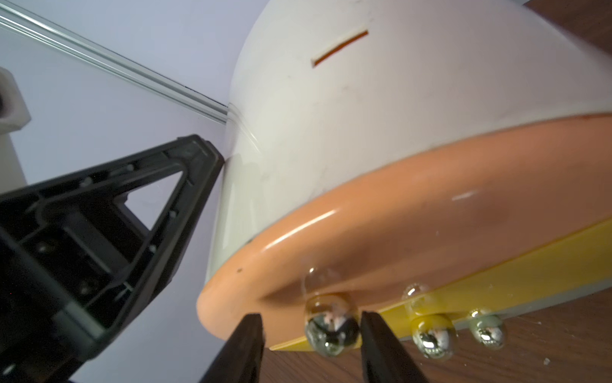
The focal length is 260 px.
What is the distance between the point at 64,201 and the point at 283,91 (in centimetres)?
9.5

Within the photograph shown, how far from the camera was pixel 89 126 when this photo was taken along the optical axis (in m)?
0.46

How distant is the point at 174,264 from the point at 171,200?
29 millimetres

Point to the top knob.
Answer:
(332, 324)

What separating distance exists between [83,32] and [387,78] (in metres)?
0.63

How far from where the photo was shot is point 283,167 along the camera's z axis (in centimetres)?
8.4

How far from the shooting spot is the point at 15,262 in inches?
3.41

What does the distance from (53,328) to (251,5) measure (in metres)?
0.40

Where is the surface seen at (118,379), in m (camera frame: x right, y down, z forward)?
(-0.320, 0.298, 0.433)

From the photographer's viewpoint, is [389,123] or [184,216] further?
[184,216]

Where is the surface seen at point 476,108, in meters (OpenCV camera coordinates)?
(0.040, -0.018, 0.061)

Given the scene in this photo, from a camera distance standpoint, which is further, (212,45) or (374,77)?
(212,45)

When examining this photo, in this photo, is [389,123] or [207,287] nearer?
[389,123]

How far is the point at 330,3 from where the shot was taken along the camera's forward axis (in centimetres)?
11.2

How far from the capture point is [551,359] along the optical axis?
8.00 inches

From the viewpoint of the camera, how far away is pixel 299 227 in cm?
7.2

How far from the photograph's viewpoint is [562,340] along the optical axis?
0.20 metres

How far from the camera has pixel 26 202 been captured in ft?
0.30
